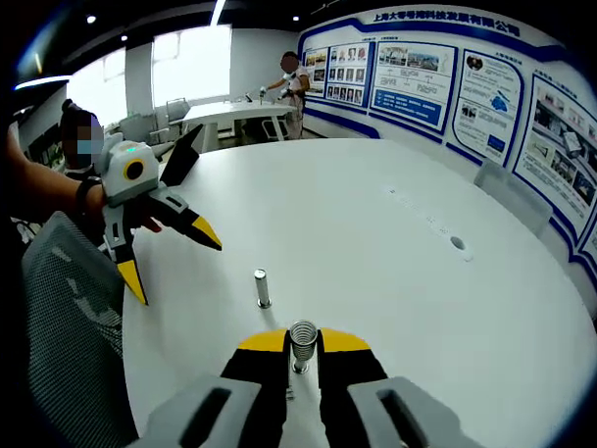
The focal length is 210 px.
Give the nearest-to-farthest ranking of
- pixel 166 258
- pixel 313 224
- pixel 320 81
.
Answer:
1. pixel 166 258
2. pixel 313 224
3. pixel 320 81

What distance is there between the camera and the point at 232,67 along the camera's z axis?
3.174 m

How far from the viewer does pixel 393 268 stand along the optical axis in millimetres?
285

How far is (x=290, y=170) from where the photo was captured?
54.8 centimetres

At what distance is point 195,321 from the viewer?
0.203 m

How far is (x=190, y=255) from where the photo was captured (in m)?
0.286

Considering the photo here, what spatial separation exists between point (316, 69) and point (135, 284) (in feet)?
14.282

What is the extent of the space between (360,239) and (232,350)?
0.837ft

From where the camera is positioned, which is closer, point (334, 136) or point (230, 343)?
point (230, 343)

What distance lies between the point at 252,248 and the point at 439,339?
29.7 centimetres

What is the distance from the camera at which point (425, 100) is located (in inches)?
64.27

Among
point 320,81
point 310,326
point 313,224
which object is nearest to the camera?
point 310,326

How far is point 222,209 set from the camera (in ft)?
1.267

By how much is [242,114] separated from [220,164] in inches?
62.72

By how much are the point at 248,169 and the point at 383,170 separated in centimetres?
41.5

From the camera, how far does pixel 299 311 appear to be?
0.746 feet

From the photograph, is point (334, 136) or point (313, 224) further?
point (334, 136)

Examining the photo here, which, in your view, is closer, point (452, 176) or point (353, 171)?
point (353, 171)

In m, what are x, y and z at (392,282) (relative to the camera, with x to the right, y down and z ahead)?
(0.133, 0.083, 0.263)

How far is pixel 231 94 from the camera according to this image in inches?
139.97

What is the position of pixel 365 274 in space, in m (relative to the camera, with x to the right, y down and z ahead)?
(0.094, 0.072, 0.275)

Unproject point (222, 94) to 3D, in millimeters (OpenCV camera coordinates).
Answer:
(-1600, -2701, 3478)

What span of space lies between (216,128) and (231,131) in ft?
6.693
